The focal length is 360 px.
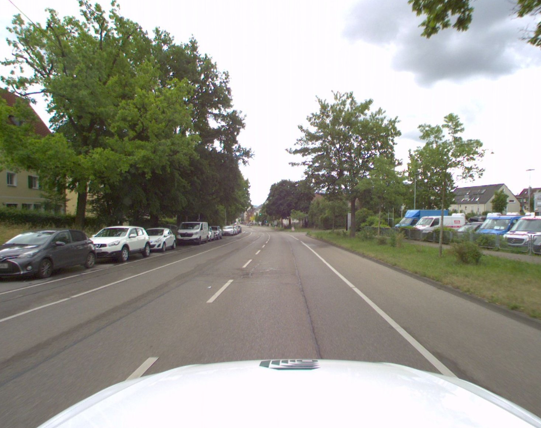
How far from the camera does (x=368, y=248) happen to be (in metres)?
19.2

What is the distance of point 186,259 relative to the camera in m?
16.8

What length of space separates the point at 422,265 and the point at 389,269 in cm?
120

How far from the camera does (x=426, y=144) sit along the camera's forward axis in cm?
1355

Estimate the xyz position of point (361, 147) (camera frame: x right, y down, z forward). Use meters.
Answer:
(7.33, -5.19, 28.28)

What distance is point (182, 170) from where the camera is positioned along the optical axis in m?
34.5

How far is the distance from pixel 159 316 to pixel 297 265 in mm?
8043

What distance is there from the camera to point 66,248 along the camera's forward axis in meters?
12.4

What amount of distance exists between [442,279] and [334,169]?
2333 centimetres

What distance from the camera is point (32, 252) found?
1099 cm

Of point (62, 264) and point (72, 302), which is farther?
point (62, 264)

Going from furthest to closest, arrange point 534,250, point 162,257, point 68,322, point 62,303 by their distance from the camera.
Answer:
point 162,257 > point 534,250 > point 62,303 > point 68,322

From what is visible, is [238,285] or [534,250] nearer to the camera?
[238,285]

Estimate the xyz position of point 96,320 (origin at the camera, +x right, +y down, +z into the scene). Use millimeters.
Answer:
(-2899, 1768, 6042)

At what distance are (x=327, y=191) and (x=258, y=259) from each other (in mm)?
20214

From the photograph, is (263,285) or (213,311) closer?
(213,311)

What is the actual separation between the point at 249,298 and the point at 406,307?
317cm

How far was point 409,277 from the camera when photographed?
10.2 m

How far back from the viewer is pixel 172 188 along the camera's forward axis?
29.4m

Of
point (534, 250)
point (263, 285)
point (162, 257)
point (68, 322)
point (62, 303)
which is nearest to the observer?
point (68, 322)

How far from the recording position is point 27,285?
1003 cm

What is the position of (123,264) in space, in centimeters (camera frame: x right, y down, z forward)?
(-614, 212, 1527)

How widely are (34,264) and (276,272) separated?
7230 millimetres
